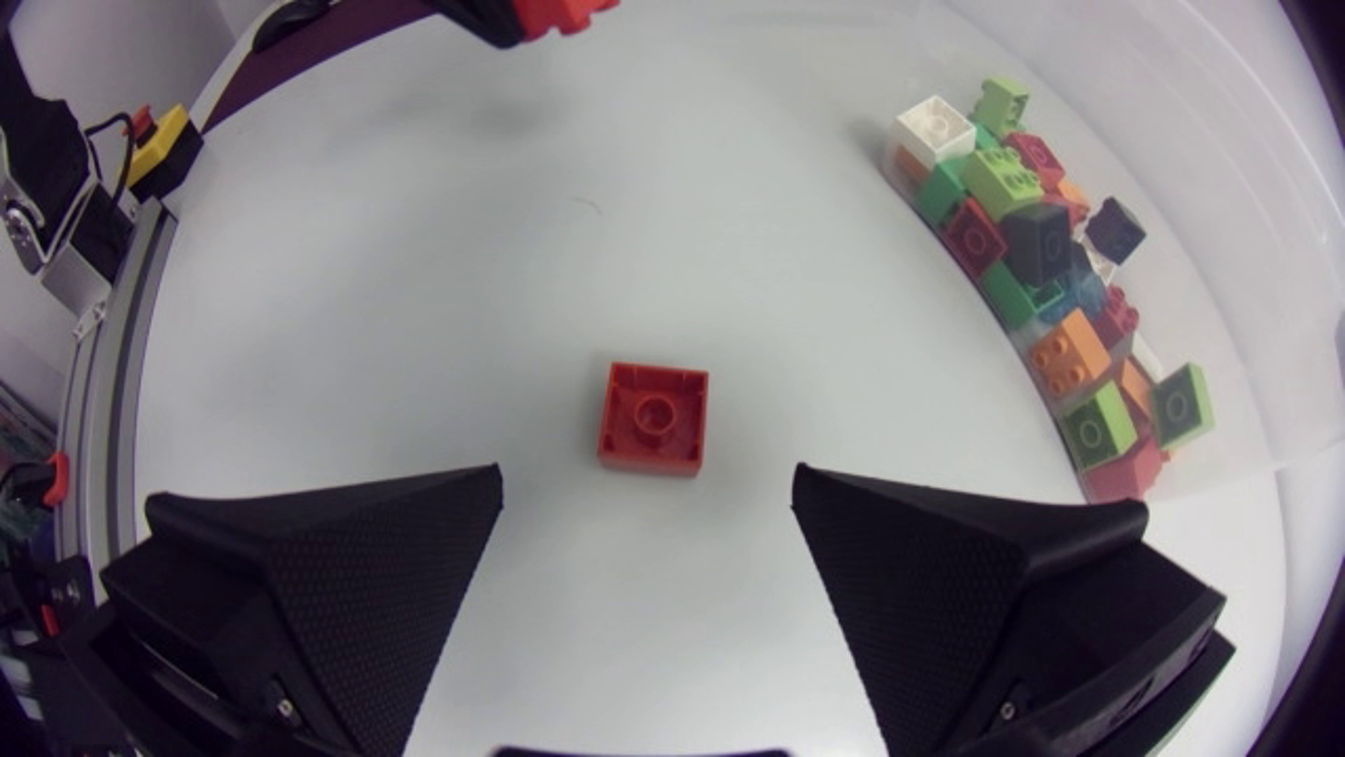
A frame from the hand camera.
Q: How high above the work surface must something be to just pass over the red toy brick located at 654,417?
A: about 0.02 m
